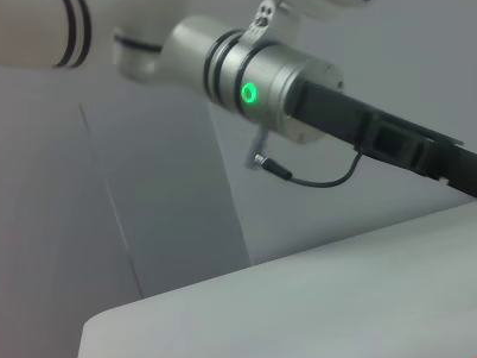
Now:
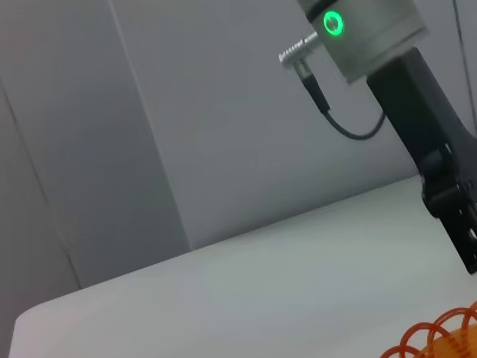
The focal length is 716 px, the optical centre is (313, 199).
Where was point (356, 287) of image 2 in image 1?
[415, 313]
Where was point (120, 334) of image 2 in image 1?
[184, 347]
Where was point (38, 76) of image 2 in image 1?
[113, 91]
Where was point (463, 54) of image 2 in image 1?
out of view
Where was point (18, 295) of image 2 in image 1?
[84, 299]
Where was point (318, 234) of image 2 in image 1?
[378, 257]
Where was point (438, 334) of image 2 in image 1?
out of view
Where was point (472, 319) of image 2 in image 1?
out of view
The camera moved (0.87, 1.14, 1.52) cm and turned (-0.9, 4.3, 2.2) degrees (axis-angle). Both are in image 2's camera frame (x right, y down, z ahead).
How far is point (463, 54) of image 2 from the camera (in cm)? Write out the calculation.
Match in image 1: out of view, so can't triangulate
Depth ≈ 90.1 cm
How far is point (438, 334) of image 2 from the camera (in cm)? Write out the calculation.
Match in image 1: out of view, so can't triangulate
Depth ≈ 44.7 cm
